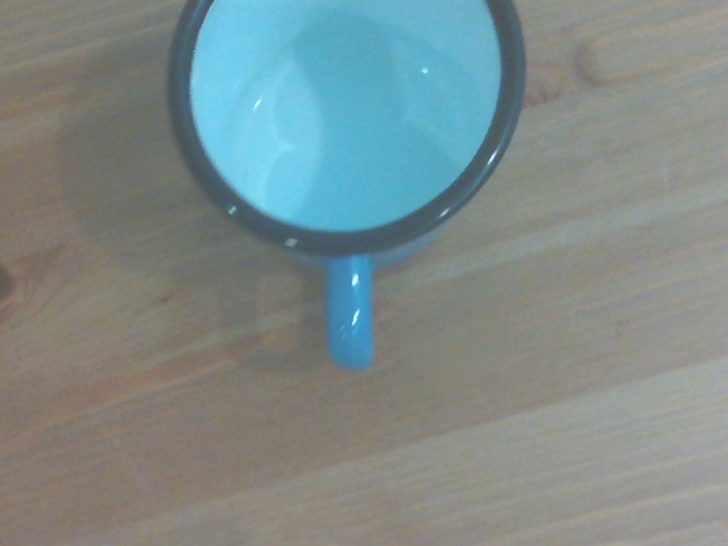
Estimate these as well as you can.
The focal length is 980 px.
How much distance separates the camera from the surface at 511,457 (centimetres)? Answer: 30.9cm.
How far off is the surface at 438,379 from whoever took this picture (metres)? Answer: 0.313m.
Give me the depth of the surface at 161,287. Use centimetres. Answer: 31.8cm.
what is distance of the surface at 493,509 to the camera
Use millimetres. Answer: 307mm.
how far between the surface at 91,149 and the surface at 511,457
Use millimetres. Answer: 169mm.
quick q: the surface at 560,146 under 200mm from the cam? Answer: Nope.
